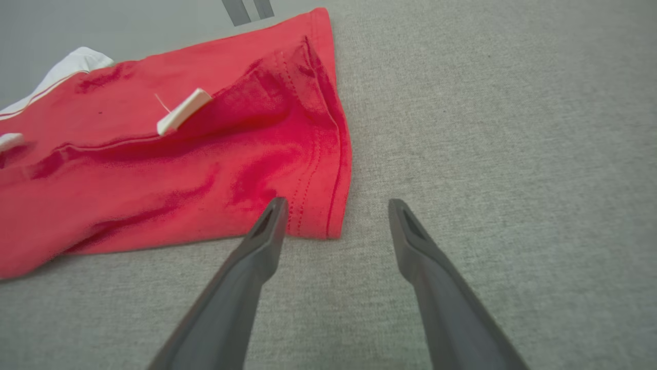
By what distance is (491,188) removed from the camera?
12.1 centimetres

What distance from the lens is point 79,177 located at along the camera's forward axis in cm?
16.6

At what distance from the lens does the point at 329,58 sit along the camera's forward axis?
0.19 m

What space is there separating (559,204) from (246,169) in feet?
0.51

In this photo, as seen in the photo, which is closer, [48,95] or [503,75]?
[503,75]

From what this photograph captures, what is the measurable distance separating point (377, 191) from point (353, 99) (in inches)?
2.80

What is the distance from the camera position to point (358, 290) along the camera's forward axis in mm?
110

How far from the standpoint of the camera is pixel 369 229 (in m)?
0.12

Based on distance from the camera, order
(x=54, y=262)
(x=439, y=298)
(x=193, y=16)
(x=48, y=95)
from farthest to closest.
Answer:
(x=193, y=16) → (x=48, y=95) → (x=54, y=262) → (x=439, y=298)

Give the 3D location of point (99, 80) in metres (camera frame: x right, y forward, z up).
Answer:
(-0.232, 0.247, 0.105)

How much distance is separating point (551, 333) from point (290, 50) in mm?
164

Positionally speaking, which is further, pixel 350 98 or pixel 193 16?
pixel 193 16

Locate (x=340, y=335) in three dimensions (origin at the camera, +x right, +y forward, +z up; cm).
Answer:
(0.5, 10.3, -6.2)

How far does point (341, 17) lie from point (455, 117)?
0.17m

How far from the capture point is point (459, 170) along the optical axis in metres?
0.13

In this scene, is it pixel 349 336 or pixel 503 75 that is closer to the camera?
pixel 349 336

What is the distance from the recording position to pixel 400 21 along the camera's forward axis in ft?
0.70

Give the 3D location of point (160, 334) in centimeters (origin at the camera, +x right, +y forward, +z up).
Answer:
(-7.9, 11.5, -7.1)

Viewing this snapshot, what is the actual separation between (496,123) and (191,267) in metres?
0.18

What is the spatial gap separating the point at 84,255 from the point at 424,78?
0.24 m

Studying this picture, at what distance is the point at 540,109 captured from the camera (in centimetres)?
14.0

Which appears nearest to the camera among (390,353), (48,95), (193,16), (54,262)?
(390,353)

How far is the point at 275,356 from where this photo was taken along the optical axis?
103mm
